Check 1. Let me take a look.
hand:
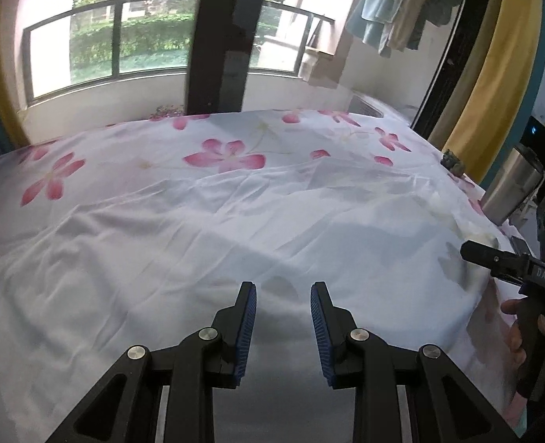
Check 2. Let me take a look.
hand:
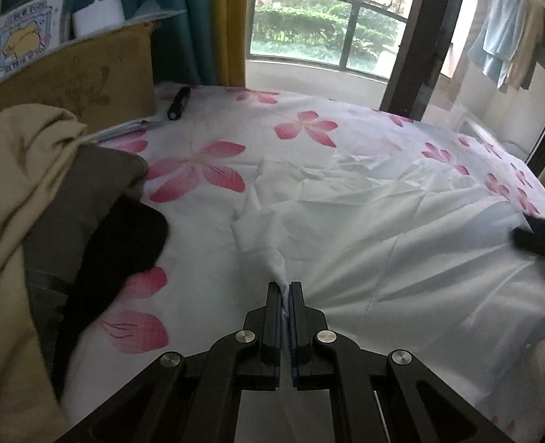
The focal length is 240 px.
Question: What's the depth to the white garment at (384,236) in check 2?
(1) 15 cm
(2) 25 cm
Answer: 1

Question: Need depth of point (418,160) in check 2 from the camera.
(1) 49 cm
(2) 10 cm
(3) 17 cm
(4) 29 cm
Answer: 4

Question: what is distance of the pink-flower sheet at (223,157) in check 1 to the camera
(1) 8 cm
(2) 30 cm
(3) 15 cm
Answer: 2

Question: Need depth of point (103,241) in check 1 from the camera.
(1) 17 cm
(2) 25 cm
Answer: 1

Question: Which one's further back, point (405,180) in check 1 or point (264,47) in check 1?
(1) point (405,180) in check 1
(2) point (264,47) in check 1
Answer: 2

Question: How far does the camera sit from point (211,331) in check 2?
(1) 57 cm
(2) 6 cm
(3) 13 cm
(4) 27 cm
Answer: 3

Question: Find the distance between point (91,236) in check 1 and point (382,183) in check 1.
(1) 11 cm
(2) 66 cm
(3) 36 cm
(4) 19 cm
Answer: 3

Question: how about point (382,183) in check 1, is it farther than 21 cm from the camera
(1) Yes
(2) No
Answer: 1

